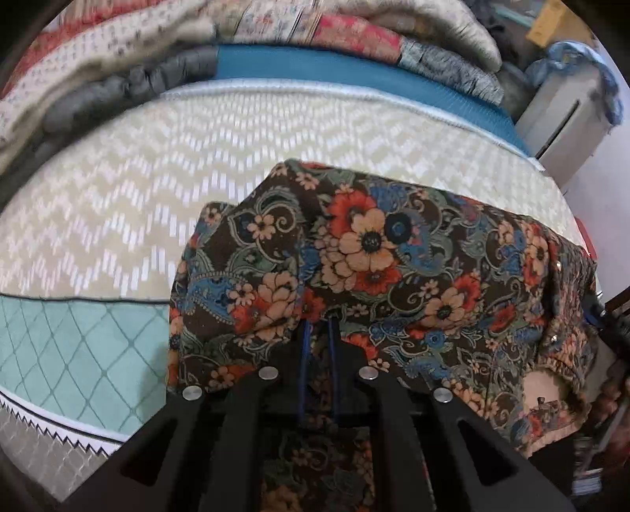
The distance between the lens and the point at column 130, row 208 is 0.158 m.
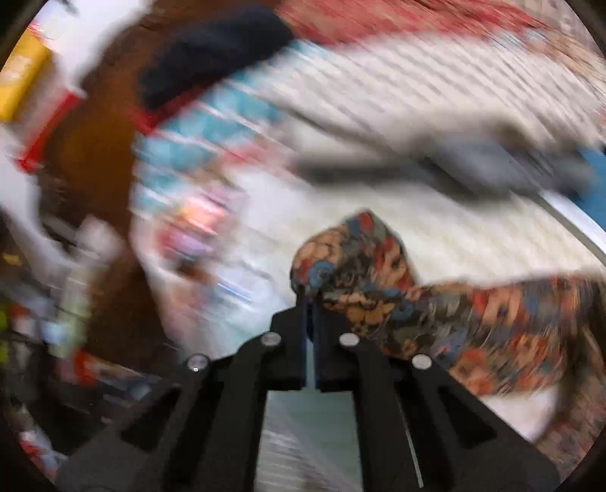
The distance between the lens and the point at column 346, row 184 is 0.261 m.
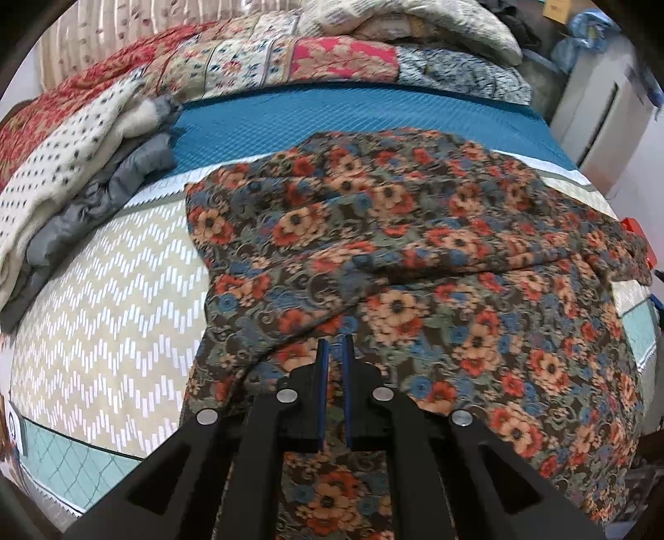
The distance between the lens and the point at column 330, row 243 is 0.210 m.
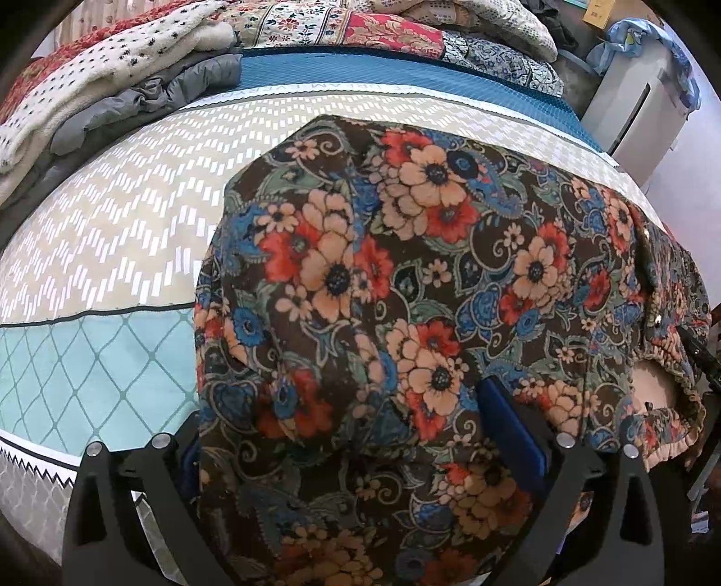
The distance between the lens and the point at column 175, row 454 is 0.062 m.
